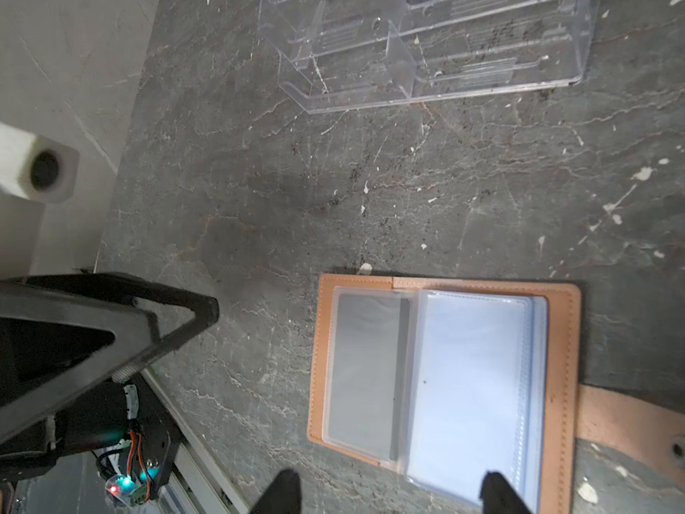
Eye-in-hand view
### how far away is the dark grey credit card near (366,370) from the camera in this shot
21.8 cm from the camera.

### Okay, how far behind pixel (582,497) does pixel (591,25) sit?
Approximately 2.5 cm.

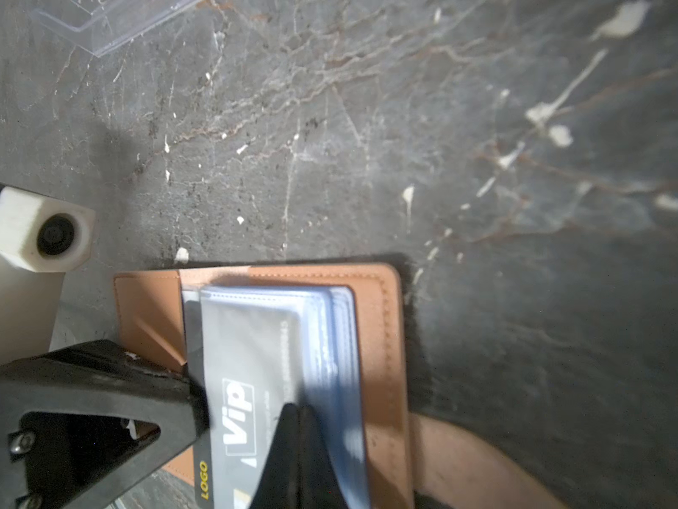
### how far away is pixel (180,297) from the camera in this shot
12.6 cm from the camera.

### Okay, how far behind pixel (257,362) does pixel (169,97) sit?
Approximately 2.7 cm.

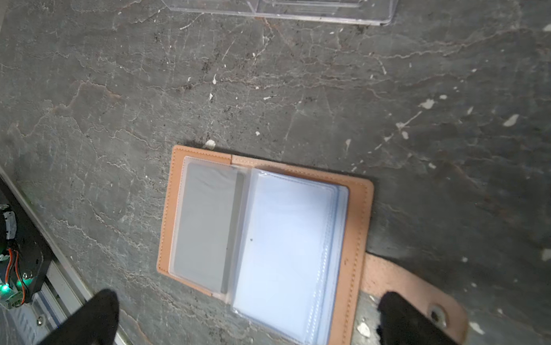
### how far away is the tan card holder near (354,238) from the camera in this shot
17.1 cm from the camera.

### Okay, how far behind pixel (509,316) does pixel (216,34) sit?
Approximately 6.7 cm.

